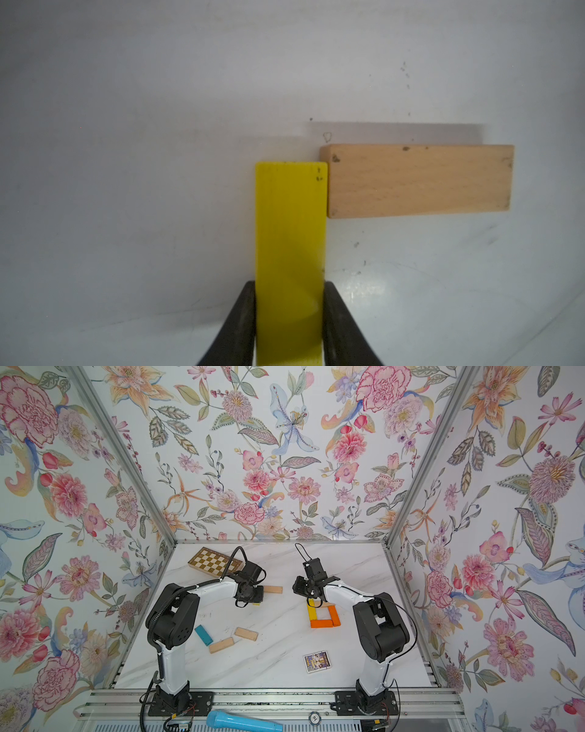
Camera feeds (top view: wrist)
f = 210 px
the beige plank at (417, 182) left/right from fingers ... 55 mm to the right
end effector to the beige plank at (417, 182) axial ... 15 mm
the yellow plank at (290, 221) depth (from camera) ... 79 mm
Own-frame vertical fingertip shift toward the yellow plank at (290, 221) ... Up
